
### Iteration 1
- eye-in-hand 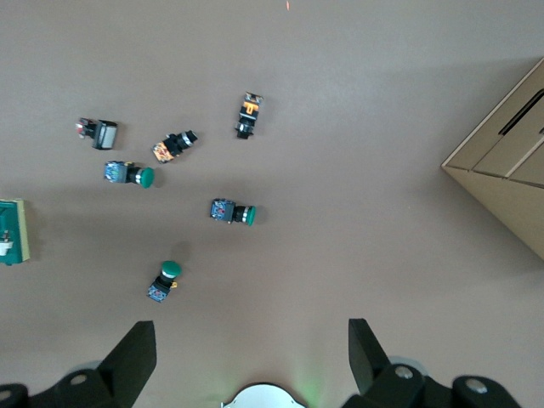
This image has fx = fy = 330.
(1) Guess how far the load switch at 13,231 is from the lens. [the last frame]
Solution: 23.8 inches

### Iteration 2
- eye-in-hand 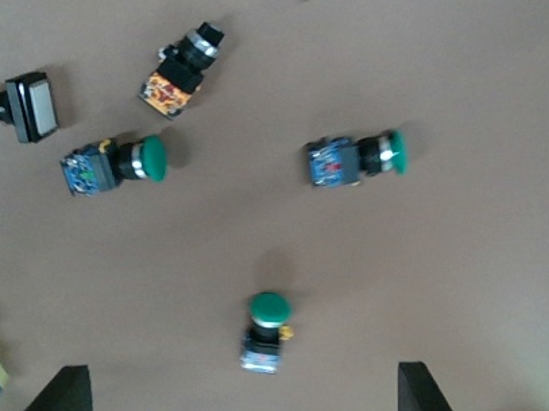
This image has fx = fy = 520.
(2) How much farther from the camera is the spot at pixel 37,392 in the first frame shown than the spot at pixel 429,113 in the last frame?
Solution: 11.3 inches
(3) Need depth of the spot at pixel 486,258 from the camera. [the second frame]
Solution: 19.6 inches
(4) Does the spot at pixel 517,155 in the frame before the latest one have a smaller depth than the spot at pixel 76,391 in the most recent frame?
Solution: no
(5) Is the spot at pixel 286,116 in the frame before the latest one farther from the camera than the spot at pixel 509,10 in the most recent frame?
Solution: yes
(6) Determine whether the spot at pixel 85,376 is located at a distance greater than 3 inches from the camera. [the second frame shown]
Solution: yes
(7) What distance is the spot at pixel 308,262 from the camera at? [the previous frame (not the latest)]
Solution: 25.3 inches
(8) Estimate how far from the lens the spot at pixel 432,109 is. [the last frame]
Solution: 17.0 inches
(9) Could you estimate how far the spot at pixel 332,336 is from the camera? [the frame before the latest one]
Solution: 26.7 inches
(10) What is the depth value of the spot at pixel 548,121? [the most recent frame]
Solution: 17.2 inches
